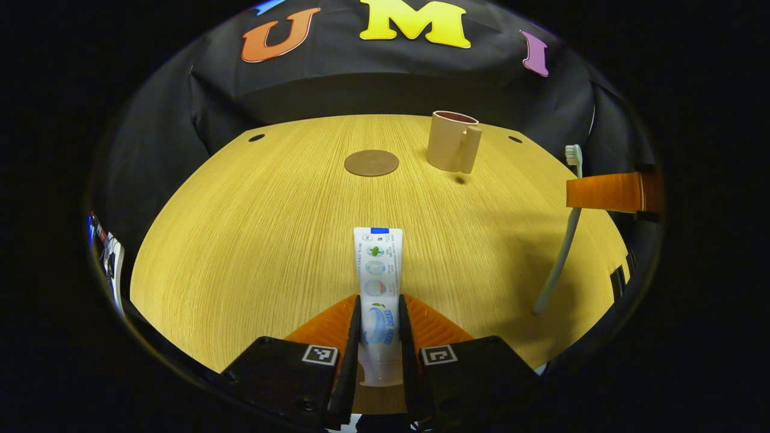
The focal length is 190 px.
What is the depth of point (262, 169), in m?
0.297
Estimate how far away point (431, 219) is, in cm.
21.9
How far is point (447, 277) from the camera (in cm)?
16.9
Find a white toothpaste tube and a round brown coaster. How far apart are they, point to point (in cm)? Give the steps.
White toothpaste tube: at (378, 271), depth ~ 13.8 cm
Round brown coaster: at (370, 162), depth ~ 30.0 cm
Difference across the image ~ 15.3 cm
Depth difference = 30.0 - 13.8 = 16.2 cm
Total distance = sqrt(difference across the image**2 + depth difference**2) = sqrt(15.3**2 + 16.2**2) = 22.3 cm
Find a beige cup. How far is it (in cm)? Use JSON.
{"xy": [452, 144], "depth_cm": 24.9}
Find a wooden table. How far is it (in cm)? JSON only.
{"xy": [241, 241], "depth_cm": 19.0}
